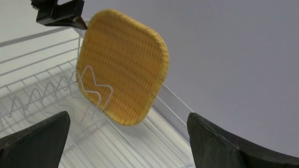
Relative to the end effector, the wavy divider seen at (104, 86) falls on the left.
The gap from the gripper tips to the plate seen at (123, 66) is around 9.6 in.
